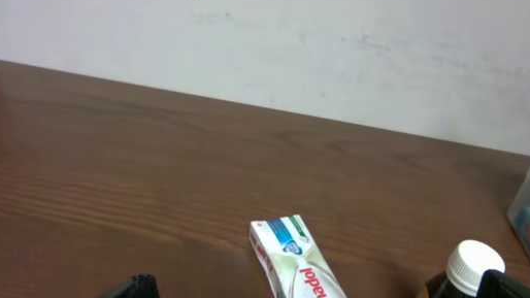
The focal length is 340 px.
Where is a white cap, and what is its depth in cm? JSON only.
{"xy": [474, 258], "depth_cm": 20.6}
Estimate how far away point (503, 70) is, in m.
0.560
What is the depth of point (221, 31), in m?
0.546
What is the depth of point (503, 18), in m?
0.516
